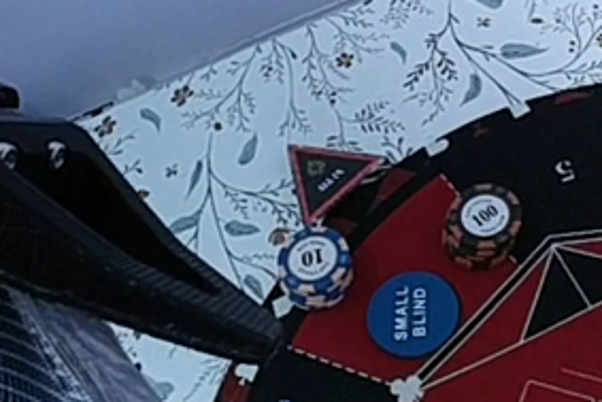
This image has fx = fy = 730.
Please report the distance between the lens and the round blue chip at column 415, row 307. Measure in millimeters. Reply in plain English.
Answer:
The distance between the lens and the round blue chip at column 415, row 307 is 366 mm.
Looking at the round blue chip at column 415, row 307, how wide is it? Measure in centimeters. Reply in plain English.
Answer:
Edge to edge, the round blue chip at column 415, row 307 spans 4.7 cm.
